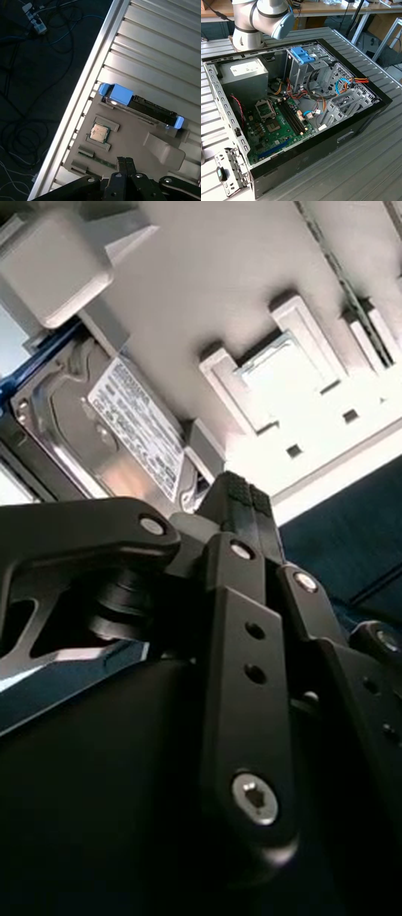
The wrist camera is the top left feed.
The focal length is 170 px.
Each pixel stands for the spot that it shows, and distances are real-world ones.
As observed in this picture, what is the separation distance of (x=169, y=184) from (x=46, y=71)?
1216 millimetres

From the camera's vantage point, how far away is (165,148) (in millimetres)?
228

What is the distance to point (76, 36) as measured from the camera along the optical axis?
1213 millimetres

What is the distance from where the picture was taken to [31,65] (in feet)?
3.988

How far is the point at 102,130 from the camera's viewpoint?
1.153ft

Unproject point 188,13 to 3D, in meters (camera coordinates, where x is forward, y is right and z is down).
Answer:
(0.370, 0.205, -0.202)

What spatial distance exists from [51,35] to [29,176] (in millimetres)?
1022

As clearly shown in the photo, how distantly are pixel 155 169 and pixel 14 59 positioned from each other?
1.220m

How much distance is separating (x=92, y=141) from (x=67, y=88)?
34.99 inches

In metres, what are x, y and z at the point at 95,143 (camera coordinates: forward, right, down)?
(0.354, -0.010, 0.091)

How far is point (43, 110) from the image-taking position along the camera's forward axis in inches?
47.36

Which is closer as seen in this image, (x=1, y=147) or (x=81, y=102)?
(x=81, y=102)

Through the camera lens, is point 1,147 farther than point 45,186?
Yes

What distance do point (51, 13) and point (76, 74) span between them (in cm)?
47.9

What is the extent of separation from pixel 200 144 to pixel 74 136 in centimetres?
28.6

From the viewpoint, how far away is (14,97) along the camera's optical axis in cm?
121.4

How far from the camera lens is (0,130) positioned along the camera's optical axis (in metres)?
1.219

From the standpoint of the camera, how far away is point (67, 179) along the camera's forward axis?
36.9cm

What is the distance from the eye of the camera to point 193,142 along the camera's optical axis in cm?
35.9

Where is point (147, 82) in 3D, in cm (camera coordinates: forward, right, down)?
(36.9, 10.6, -4.1)

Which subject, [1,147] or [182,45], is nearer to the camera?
[182,45]
